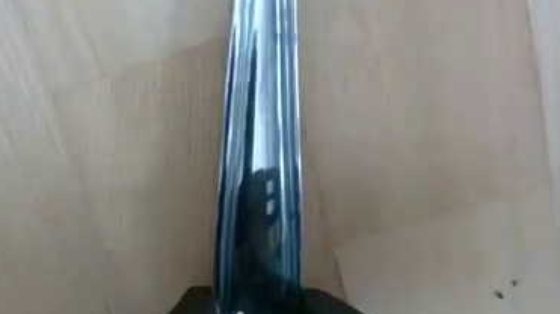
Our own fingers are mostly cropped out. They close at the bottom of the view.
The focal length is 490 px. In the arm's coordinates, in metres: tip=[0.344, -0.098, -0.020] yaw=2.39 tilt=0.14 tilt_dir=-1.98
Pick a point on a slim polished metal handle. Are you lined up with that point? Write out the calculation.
Slim polished metal handle: at (255, 172)
Where the gripper would land: (256, 312)
Error right in the picture ≈ -0.001 m
Error up in the picture ≈ 0.033 m
Picture right, in the arm's axes = (cos(yaw), sin(yaw)) = (cos(2.39), sin(2.39)) = (-0.731, 0.683)
Picture up, in the arm's axes = (-sin(yaw), cos(yaw)) = (-0.683, -0.731)
Move = error right · picture right + error up · picture up = -0.001 · (-0.731, 0.683) + 0.033 · (-0.683, -0.731) = (-0.022, -0.025) m
Target = tip + move = (0.344, -0.098) + (-0.022, -0.025) = (0.322, -0.123) m
Length of the move = √((-0.022)² + (-0.025)²) = 0.033 m
Lined up (within 0.02 m)? 0.033 ≥ 0.02, so no
